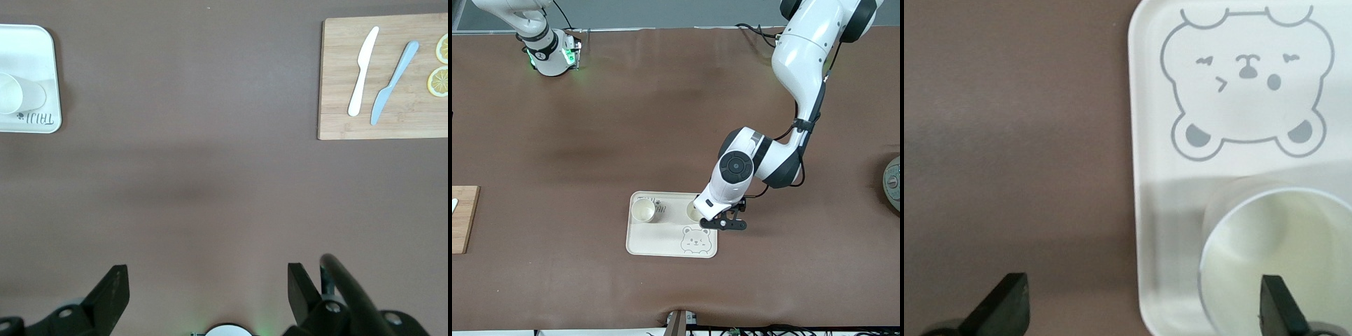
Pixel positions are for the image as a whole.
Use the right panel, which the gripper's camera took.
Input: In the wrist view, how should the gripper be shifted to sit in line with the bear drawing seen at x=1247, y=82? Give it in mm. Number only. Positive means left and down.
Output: [-57, -94]
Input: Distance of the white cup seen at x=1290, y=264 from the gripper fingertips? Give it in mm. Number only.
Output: 116
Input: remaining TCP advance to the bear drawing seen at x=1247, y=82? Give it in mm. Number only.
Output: 81
